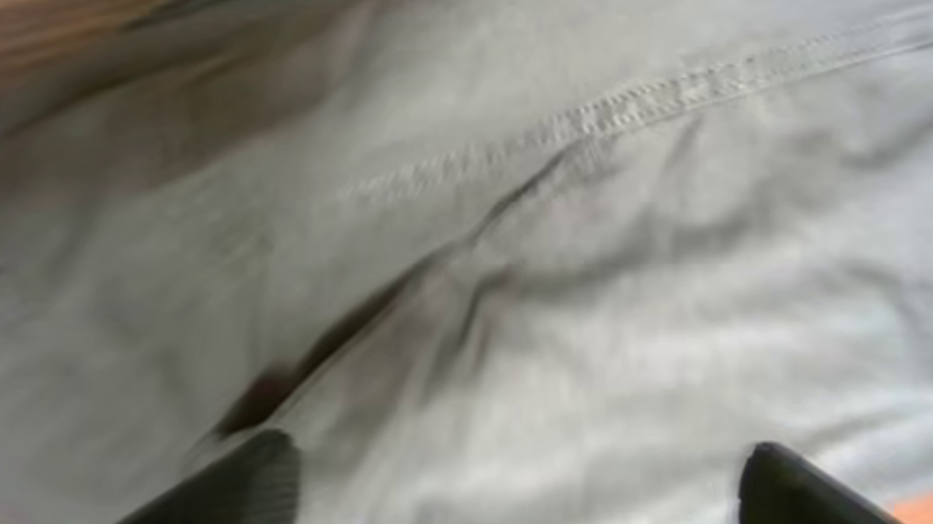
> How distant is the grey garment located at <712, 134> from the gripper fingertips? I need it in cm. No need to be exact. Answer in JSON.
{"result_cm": 15}
